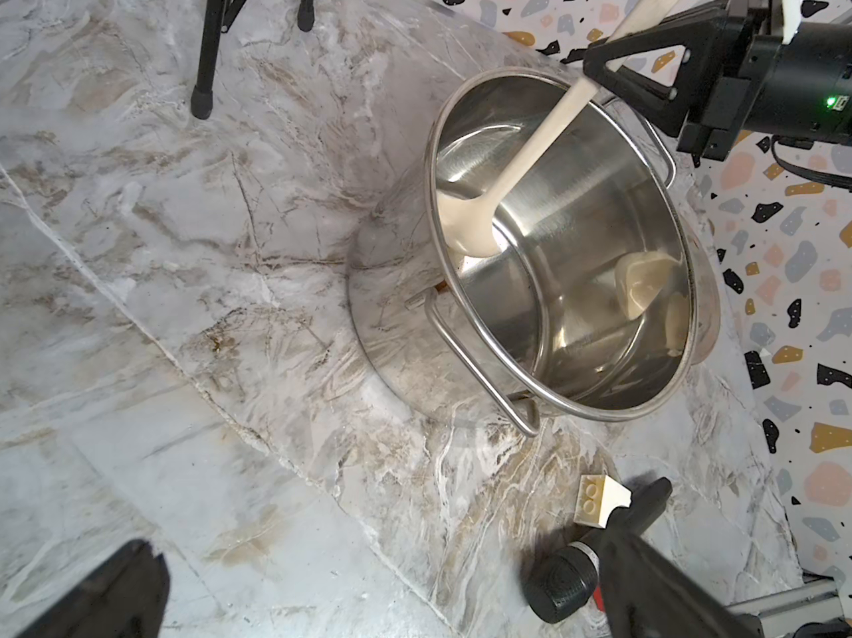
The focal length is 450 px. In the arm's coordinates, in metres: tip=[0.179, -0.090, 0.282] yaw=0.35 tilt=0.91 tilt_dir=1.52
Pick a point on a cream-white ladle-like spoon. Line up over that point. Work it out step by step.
Cream-white ladle-like spoon: at (464, 213)
Going straight down, the gripper lands at: (216, 503)
Gap right in the picture ~ 0.178 m
Gap up in the picture ~ 0.228 m
Picture right, in the arm's axes = (cos(yaw), sin(yaw)) = (cos(0.35), sin(0.35)) = (0.939, 0.343)
Picture up, in the arm's axes = (-sin(yaw), cos(yaw)) = (-0.343, 0.939)
Move = gap right * picture right + gap up * picture up = 0.178 * (0.939, 0.343) + 0.228 * (-0.343, 0.939) = (0.089, 0.275) m
Goal = tip + move = (0.179, -0.090) + (0.089, 0.275) = (0.268, 0.185) m
Distance to move = sqrt(0.089**2 + 0.275**2) = 0.289 m
Lined up before moving (within 0.02 m)? 0.289 >= 0.02, so no
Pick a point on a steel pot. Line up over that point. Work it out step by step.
Steel pot: at (446, 337)
Going straight down, the gripper lands at: (216, 503)
Gap right in the picture ~ 0.116 m
Gap up in the picture ~ 0.097 m
Picture right, in the arm's axes = (cos(yaw), sin(yaw)) = (cos(0.35), sin(0.35)) = (0.939, 0.343)
Picture up, in the arm's axes = (-sin(yaw), cos(yaw)) = (-0.343, 0.939)
Move = gap right * picture right + gap up * picture up = 0.116 * (0.939, 0.343) + 0.097 * (-0.343, 0.939) = (0.076, 0.131) m
Goal = tip + move = (0.179, -0.090) + (0.076, 0.131) = (0.255, 0.041) m
Distance to move = sqrt(0.076**2 + 0.131**2) = 0.151 m
Lined up before moving (within 0.02 m)? 0.151 >= 0.02, so no
